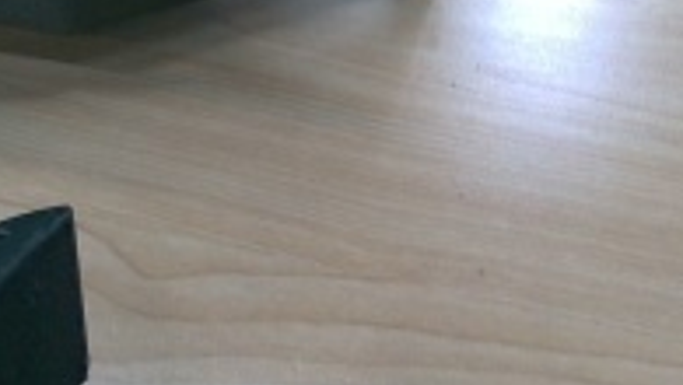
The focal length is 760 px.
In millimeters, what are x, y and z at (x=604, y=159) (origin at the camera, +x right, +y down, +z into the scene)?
(75, -10, 220)

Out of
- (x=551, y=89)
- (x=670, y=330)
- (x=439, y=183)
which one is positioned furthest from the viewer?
(x=551, y=89)

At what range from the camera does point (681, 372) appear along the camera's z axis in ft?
0.564

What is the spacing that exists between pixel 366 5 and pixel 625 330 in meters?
0.147

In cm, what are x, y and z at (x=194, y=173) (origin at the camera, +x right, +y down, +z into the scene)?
(-4.0, -0.5, 20.9)

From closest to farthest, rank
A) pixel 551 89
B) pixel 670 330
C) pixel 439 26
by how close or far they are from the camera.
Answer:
pixel 670 330 → pixel 551 89 → pixel 439 26

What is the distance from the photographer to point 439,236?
197 millimetres

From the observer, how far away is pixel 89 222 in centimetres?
19.5

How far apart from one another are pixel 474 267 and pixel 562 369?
0.108ft

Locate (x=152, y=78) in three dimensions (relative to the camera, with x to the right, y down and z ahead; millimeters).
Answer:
(-59, -36, 238)

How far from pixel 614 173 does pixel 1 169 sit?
0.170 meters

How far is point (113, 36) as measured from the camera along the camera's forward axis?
251 mm

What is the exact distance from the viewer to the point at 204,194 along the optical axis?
0.668ft

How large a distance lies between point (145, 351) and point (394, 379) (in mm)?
56

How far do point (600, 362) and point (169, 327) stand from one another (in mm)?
98

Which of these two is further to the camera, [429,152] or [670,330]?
[429,152]

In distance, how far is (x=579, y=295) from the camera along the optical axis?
0.609ft

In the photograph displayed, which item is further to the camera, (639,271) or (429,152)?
(429,152)

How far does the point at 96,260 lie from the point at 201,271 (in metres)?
0.026

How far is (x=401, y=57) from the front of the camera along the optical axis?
0.250 metres

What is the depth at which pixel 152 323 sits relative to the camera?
6.88 inches

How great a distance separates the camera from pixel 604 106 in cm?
23.7

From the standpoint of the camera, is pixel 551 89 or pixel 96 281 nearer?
pixel 96 281
